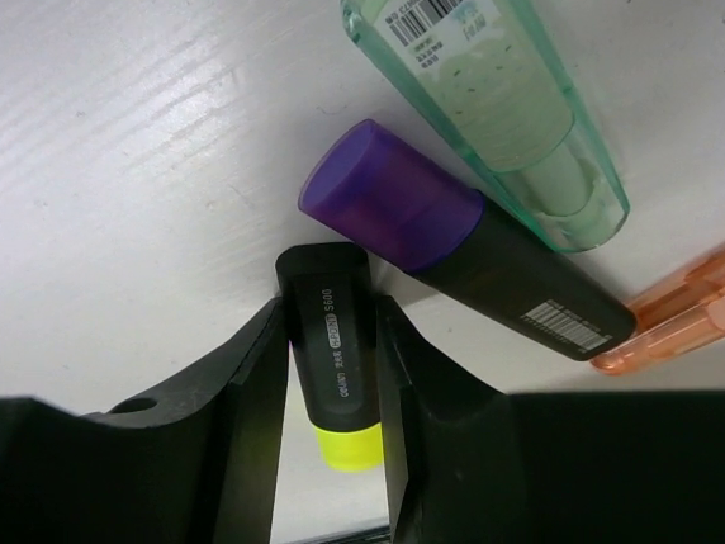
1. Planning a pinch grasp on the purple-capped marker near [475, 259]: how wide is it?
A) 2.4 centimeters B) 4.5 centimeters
A)
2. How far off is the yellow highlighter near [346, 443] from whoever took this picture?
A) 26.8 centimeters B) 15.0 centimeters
B)
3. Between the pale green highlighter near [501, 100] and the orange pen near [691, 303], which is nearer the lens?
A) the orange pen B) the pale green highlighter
B)
